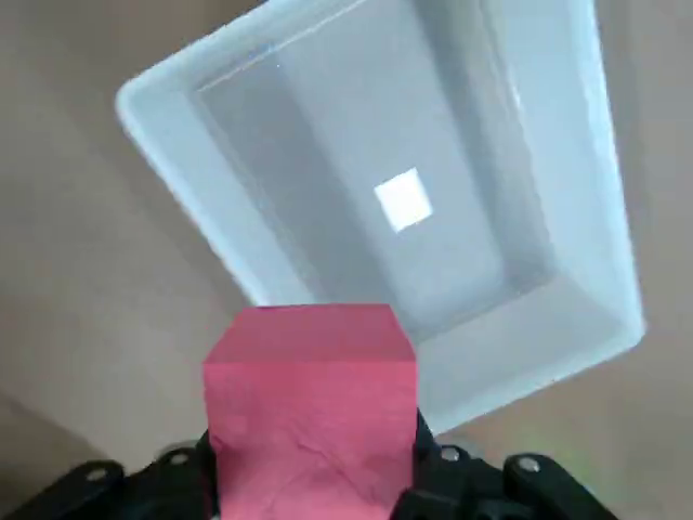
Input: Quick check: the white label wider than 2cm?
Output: Yes.
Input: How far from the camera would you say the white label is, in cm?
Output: Around 35.5cm.
